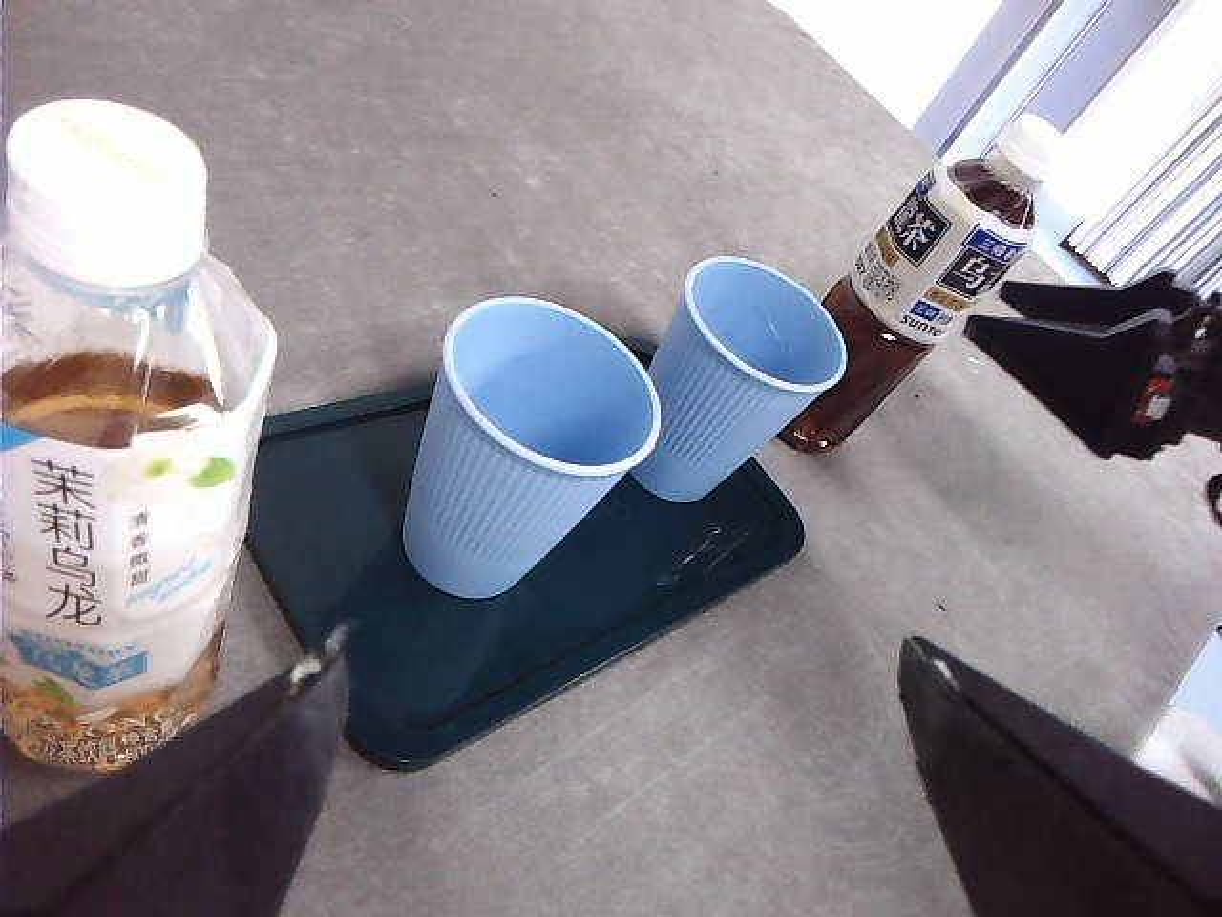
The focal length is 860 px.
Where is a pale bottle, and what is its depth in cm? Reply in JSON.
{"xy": [105, 440], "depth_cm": 16.3}
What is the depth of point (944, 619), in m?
0.49
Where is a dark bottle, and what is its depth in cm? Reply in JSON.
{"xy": [917, 289], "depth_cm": 44.8}
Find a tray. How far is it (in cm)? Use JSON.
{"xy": [573, 631], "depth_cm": 38.3}
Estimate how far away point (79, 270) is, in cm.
14.8
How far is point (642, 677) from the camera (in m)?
0.39
